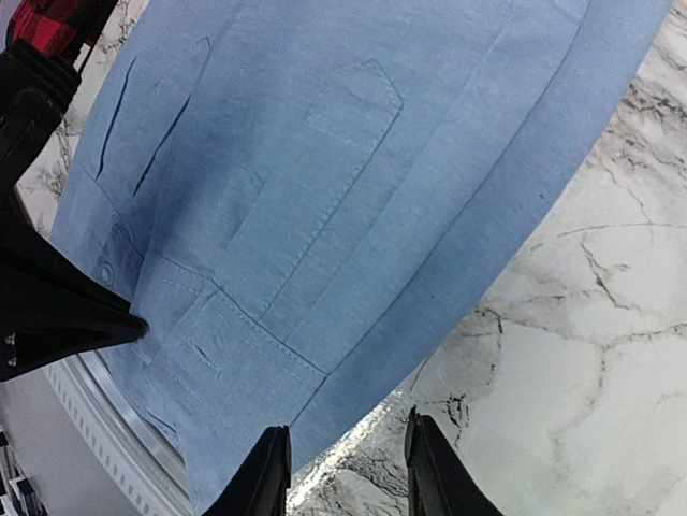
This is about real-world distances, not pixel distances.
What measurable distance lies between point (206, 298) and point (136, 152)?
9.7cm

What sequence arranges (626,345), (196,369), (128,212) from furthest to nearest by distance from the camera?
(128,212) → (196,369) → (626,345)

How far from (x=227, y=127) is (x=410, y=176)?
0.080 m

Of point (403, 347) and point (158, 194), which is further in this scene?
point (158, 194)

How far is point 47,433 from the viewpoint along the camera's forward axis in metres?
0.301

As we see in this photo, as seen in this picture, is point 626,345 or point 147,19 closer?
point 626,345

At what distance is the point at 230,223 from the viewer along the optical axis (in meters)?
0.143

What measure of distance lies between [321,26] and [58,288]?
145mm

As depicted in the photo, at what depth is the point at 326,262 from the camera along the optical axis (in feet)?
0.428

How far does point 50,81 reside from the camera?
0.063m

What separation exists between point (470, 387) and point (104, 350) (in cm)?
23.4

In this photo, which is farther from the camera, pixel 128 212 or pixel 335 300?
pixel 128 212

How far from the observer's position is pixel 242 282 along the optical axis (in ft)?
0.466

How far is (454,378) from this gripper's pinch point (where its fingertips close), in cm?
5.2

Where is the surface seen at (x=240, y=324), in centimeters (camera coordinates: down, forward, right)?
(2.7, 14.3, -3.7)

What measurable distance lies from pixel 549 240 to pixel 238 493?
0.115m

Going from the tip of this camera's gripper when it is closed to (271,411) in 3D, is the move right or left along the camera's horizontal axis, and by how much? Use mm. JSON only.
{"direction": "left", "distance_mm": 27}

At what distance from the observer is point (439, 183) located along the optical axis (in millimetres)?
115

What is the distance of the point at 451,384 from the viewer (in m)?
0.125

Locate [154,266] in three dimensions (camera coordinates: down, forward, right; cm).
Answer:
(0.5, 16.0, -8.5)

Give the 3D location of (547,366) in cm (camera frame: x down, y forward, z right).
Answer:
(3.8, 11.0, 7.4)

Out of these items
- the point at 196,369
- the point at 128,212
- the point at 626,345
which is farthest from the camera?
the point at 128,212

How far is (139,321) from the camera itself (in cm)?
15.2

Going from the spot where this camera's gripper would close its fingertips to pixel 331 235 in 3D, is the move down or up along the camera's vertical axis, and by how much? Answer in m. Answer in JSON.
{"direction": "up", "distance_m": 0.058}

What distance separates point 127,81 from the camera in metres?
0.184

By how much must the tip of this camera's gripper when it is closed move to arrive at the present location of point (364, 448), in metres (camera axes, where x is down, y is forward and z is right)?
(0.029, 0.046, 0.011)

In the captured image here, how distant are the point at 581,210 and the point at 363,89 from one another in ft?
0.283
